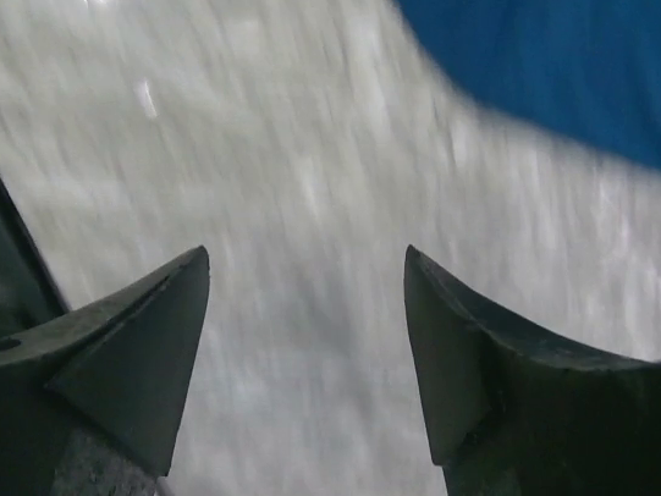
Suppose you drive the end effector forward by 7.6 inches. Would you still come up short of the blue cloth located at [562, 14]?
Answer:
no
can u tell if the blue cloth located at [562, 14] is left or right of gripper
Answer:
right
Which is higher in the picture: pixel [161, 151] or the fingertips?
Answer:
pixel [161, 151]
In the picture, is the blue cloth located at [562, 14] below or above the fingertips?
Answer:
above
